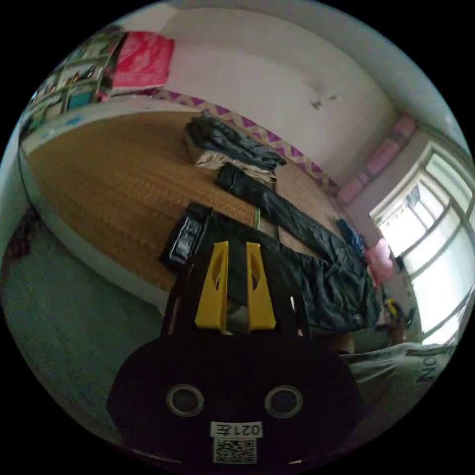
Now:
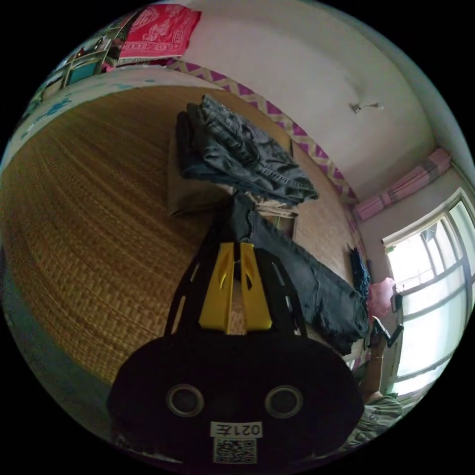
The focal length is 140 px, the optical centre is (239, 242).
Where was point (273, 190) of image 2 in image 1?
[253, 158]
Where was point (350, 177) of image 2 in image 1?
[327, 169]
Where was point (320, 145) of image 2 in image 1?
[294, 146]
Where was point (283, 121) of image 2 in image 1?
[259, 131]
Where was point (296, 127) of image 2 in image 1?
[270, 134]
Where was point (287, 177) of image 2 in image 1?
[260, 150]
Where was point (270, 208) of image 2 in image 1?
[254, 171]
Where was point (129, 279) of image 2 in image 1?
[171, 186]
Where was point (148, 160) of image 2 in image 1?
[172, 146]
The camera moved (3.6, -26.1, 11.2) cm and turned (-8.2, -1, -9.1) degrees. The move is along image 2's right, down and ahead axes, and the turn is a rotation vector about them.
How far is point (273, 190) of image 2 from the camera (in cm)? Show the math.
In image 1: (253, 158)
Lens distortion: too large to triangulate
Depth ≈ 34.7 cm
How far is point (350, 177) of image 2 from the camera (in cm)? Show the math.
In image 1: (327, 169)
Lens distortion: too large to triangulate
Depth ≈ 154.7 cm
